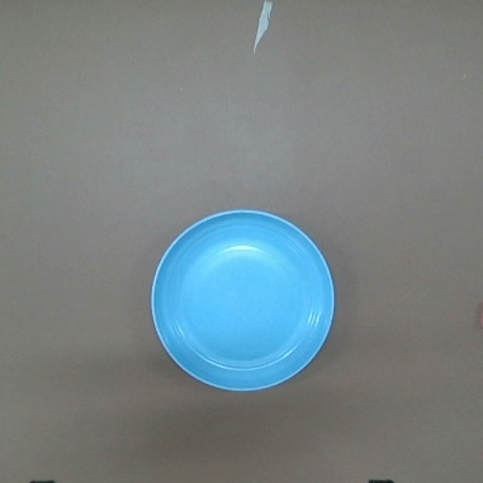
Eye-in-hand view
In reality, the blue plate is 195 mm wide.
